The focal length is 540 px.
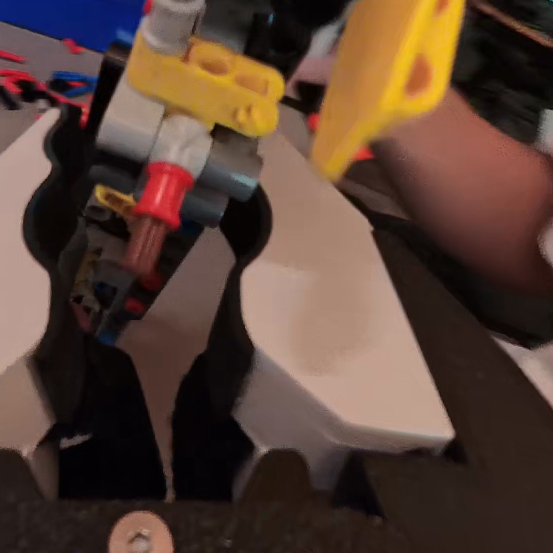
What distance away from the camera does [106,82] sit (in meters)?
0.097

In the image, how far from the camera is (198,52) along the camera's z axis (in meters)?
0.079

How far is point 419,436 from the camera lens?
0.074 metres

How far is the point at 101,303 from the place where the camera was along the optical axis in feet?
0.428

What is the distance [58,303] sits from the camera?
7.7cm

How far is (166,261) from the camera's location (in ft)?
0.401

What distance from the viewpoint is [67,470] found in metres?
0.205
